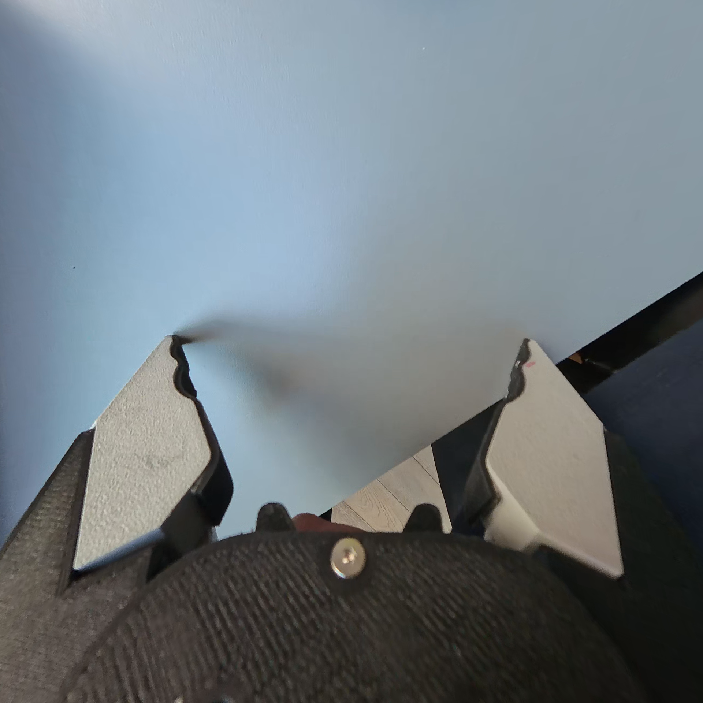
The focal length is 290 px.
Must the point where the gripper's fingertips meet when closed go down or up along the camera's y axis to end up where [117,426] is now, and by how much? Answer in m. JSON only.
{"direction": "down", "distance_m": 0.035}

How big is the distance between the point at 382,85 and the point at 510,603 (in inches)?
5.86

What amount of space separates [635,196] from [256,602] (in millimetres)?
179

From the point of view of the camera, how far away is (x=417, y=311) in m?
0.134

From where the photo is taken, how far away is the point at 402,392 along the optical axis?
0.148m

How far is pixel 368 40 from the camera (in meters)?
0.103

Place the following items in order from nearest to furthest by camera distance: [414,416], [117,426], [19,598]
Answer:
1. [19,598]
2. [117,426]
3. [414,416]

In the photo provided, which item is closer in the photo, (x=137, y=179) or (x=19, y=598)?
(x=19, y=598)

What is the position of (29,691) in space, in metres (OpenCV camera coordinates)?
(-0.044, 0.046, 0.040)

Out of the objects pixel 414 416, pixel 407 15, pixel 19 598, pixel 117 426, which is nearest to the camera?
pixel 19 598

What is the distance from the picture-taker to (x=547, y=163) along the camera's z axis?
0.115 metres

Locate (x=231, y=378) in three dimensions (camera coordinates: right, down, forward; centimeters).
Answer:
(-5.9, 1.3, 14.5)

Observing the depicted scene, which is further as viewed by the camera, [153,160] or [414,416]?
[414,416]

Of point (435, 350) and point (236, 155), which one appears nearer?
point (236, 155)

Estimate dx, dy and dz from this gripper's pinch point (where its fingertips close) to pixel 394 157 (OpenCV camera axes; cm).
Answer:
(1.7, -6.0, -3.8)

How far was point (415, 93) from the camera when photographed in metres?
0.108

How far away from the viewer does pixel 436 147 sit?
113 millimetres

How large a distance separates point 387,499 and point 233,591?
1.240 m

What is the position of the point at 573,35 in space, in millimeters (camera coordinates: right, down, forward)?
(77, -109, 102)

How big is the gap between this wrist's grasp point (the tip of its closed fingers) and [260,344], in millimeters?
46

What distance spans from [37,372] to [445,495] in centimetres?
22.7

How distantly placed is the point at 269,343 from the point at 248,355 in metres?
0.012

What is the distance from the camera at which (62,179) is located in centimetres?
11.6

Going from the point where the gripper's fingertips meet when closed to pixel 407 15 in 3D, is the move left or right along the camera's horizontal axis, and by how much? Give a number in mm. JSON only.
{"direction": "right", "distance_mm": 19}

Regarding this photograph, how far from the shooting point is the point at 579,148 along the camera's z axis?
11.3cm

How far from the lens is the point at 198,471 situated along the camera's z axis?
0.221ft
